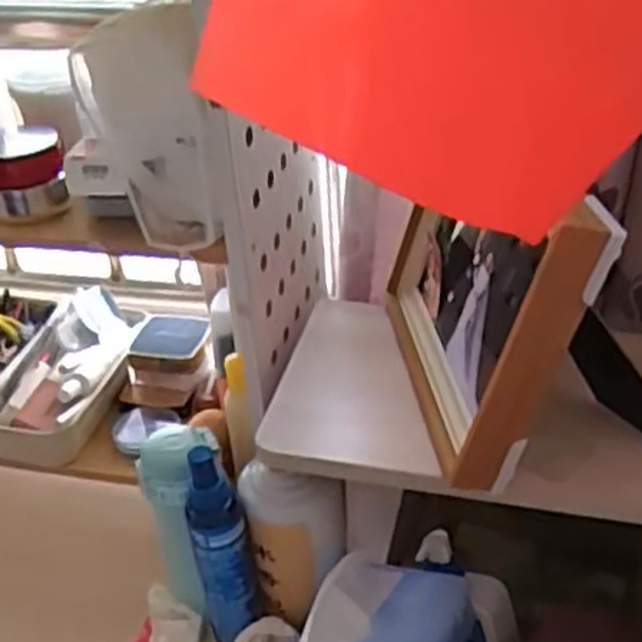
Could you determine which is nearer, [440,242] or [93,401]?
[440,242]

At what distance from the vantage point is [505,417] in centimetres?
53.4

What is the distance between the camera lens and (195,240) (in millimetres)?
627

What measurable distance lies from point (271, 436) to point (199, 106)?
0.22 meters

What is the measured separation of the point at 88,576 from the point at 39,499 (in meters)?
0.15

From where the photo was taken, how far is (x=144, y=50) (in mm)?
573

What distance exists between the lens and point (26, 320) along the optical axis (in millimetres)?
945

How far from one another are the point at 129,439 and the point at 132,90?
1.180ft

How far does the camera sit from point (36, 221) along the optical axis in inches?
26.99

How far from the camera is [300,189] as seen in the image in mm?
755

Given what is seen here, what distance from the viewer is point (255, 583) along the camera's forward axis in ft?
2.29

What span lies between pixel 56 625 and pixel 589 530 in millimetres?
613

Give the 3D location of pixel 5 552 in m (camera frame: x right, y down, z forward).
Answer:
(-0.309, 0.226, 0.865)

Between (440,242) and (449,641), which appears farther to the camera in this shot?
(440,242)

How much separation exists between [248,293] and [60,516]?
0.40 meters

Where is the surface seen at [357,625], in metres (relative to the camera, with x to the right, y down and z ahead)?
(0.027, 0.224, 0.643)

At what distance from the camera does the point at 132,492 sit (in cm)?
91.7

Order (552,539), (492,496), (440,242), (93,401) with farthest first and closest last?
1. (552,539)
2. (93,401)
3. (440,242)
4. (492,496)

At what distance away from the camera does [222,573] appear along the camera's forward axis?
664 millimetres

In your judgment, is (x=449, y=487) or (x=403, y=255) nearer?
(x=449, y=487)

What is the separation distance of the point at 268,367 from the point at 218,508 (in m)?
0.12

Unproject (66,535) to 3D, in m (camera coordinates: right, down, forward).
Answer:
(-0.252, 0.213, 0.878)

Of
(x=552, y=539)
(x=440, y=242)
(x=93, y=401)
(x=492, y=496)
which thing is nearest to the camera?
(x=492, y=496)
